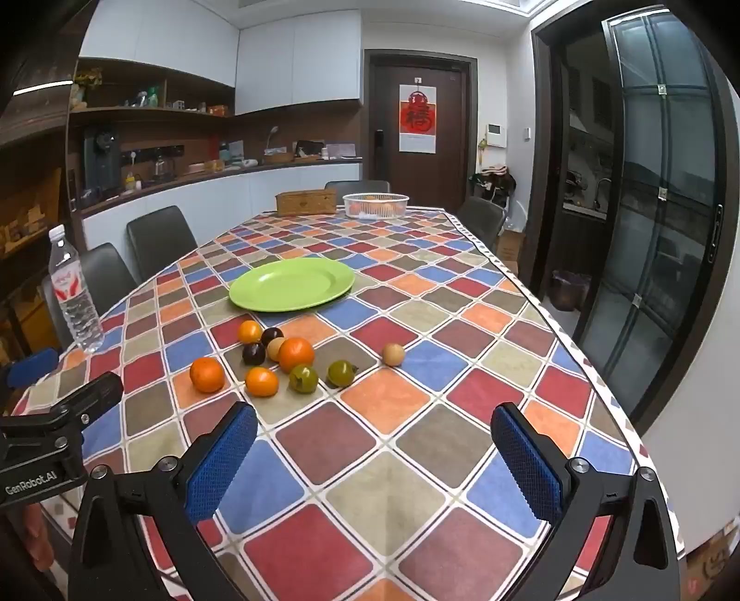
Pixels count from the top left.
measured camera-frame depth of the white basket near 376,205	96.7 centimeters
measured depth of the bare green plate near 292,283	49.5 centimeters
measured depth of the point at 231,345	34.2 centimeters
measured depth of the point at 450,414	25.4 centimeters
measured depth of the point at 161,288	51.0 centimeters
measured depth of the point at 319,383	29.0 centimeters
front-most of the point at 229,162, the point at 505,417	The point at 505,417
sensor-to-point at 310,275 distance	52.2 centimeters
